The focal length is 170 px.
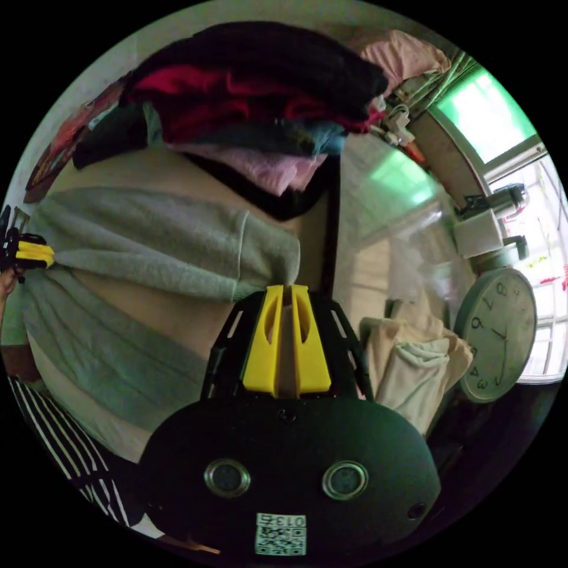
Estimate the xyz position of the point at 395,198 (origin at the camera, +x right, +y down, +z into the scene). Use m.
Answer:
(0.340, -0.284, 0.407)

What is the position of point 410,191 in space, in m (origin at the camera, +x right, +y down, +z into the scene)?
(0.452, -0.356, 0.443)

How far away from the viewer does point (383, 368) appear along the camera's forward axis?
10.68 inches

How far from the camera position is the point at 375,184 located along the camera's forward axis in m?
0.39

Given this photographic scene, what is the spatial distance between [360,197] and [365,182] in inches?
2.86

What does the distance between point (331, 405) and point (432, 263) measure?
596 mm

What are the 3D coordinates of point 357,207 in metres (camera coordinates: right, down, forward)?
(0.170, -0.197, 0.353)

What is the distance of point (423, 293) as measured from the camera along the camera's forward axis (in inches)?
12.97

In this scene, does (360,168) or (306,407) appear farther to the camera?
(360,168)

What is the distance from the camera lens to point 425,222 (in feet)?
1.45

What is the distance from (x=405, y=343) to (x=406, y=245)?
271mm

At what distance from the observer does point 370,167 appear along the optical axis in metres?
0.40

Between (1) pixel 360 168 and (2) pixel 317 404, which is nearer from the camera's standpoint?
(2) pixel 317 404

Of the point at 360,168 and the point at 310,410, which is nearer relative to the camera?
the point at 310,410

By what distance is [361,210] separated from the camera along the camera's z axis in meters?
0.36

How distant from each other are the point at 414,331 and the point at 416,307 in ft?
0.17

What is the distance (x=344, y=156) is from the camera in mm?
370

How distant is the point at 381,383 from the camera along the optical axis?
26.5 cm

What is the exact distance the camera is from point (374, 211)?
14.53 inches

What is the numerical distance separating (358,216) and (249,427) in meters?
0.42
